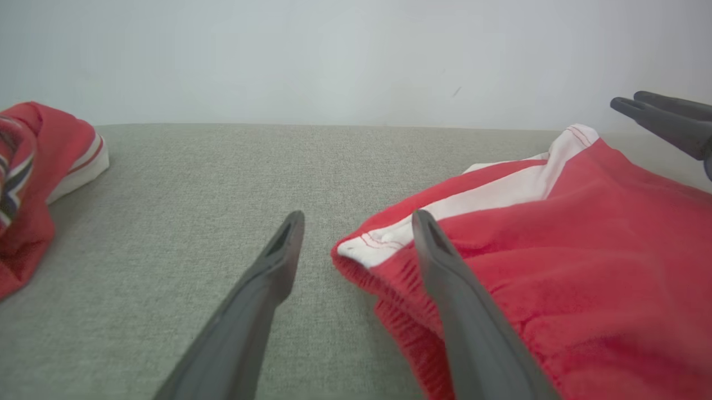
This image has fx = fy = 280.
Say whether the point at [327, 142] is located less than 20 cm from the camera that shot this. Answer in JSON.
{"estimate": false}
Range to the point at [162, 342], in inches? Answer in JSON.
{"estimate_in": 4.5}
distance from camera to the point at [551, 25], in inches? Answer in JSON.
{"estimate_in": 16.8}
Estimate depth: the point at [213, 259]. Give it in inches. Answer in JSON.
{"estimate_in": 5.9}
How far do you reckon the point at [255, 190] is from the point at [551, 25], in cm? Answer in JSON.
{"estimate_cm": 52.9}
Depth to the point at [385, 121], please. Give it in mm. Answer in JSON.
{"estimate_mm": 492}
